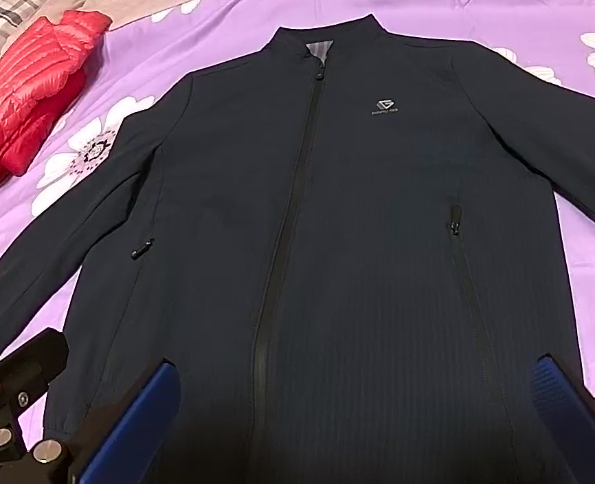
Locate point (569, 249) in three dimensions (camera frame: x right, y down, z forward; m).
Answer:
(0.246, 0.008, 0.328)

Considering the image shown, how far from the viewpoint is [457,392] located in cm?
28.5

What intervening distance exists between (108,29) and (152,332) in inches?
30.04

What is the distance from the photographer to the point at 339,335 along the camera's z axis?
33.9 cm

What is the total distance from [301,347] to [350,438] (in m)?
0.087

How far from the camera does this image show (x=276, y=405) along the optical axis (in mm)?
317

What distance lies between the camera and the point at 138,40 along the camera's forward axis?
2.580ft

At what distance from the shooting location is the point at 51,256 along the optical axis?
48.0 centimetres

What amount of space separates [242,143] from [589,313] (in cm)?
43.3

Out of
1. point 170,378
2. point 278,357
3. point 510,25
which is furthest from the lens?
point 510,25

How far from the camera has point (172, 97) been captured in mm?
623

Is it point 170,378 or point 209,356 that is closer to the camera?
point 170,378

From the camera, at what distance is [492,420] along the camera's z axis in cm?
26.4

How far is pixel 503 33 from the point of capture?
563 mm

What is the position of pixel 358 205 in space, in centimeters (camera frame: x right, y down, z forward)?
(6.0, -3.7, 41.6)

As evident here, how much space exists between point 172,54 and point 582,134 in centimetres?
72.0

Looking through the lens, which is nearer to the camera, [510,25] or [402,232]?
[402,232]

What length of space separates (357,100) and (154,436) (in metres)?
0.491

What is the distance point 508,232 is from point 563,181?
0.282 ft

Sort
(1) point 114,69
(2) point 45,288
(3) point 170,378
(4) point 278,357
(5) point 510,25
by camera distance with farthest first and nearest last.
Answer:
(1) point 114,69, (5) point 510,25, (2) point 45,288, (4) point 278,357, (3) point 170,378

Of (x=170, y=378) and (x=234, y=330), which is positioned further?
(x=234, y=330)

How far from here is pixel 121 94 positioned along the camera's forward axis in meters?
0.724

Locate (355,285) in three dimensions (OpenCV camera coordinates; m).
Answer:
(0.050, 0.038, 0.362)
